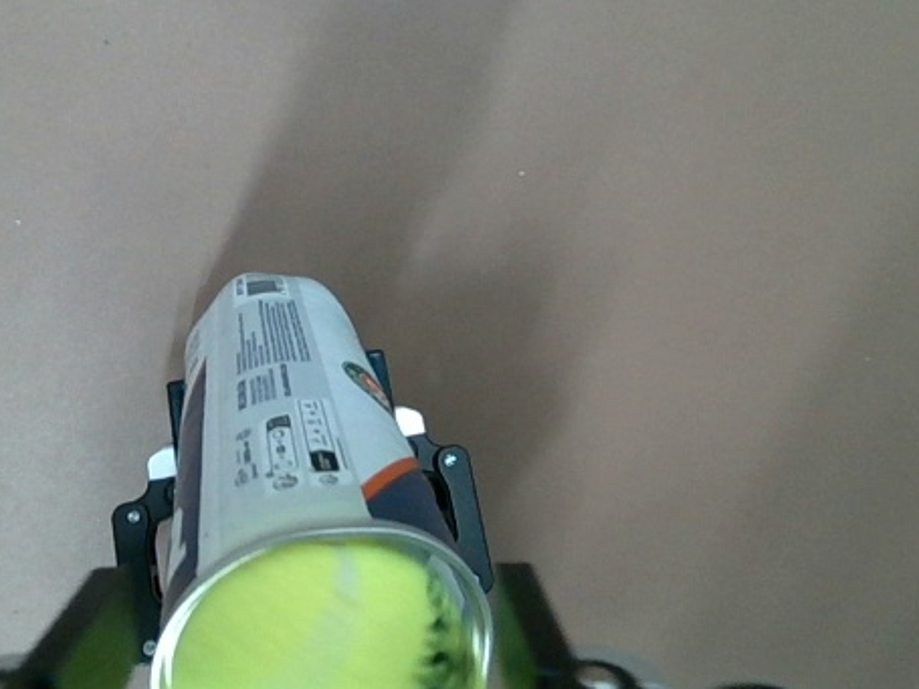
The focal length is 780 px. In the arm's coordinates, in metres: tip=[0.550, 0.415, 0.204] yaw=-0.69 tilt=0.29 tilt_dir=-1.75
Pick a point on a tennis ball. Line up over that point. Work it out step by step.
Tennis ball: at (322, 667)
Going straight down, the gripper lands at: (312, 590)
Error right in the image ≈ 0.000 m
Error up in the image ≈ -0.003 m
Image right, in the arm's axes = (cos(yaw), sin(yaw)) = (cos(-0.69), sin(-0.69)) = (0.771, -0.637)
Image up, in the arm's axes = (-sin(yaw), cos(yaw)) = (0.637, 0.771)
Move = error right * image right + error up * image up = 0.000 * (0.771, -0.637) + (-0.003) * (0.637, 0.771) = (-0.002, -0.002) m
Target = tip + move = (0.550, 0.415) + (-0.002, -0.002) = (0.548, 0.413) m
Length of the move = sqrt((-0.002)^2 + (-0.002)^2) = 0.003 m
Lined up already (within 0.02 m)? 0.003 < 0.02, so yes
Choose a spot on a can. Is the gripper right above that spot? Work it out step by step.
Can: at (293, 453)
Going straight down, the gripper lands at: (312, 590)
Error right in the image ≈ -0.002 m
Error up in the image ≈ 0.019 m
Image right, in the arm's axes = (cos(yaw), sin(yaw)) = (cos(-0.69), sin(-0.69)) = (0.771, -0.637)
Image up, in the arm's axes = (-sin(yaw), cos(yaw)) = (0.637, 0.771)
Move = error right * image right + error up * image up = -0.002 * (0.771, -0.637) + 0.019 * (0.637, 0.771) = (0.011, 0.016) m
Target = tip + move = (0.550, 0.415) + (0.011, 0.016) = (0.561, 0.431) m
Length of the move = sqrt(0.011^2 + 0.016^2) = 0.019 m
Lined up (within 0.02 m)? 0.019 < 0.02, so yes
